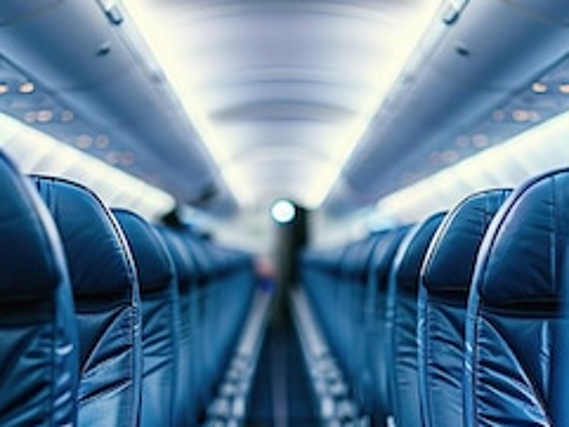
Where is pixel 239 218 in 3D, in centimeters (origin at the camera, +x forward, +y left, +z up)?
(2647, 119, -14)

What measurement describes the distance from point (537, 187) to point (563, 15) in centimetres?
272

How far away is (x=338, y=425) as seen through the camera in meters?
5.87

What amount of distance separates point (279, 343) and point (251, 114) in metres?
7.14

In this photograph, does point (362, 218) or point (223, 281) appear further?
point (362, 218)

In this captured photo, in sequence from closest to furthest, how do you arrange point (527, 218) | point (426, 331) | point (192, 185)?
point (527, 218), point (426, 331), point (192, 185)

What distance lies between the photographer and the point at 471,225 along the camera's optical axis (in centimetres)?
292

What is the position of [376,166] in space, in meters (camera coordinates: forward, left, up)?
(13.80, -1.27, 0.64)

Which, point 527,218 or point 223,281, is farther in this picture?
point 223,281

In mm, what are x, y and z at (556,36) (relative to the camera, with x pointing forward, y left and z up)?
(5089, -1371, 891)

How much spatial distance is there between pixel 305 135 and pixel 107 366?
1241cm

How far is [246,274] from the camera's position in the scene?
1167 cm

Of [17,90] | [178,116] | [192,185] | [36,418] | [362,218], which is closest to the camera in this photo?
[36,418]

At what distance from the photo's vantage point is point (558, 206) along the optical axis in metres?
2.20

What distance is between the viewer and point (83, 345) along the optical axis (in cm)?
275

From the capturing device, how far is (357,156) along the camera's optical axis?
1395 cm

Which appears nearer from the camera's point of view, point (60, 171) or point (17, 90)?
point (17, 90)

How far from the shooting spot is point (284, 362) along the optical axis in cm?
1546

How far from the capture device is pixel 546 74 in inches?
239

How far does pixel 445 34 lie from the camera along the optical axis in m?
6.04

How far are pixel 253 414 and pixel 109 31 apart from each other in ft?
16.8

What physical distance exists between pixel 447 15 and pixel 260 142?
33.2ft

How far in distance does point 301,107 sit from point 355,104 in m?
0.93
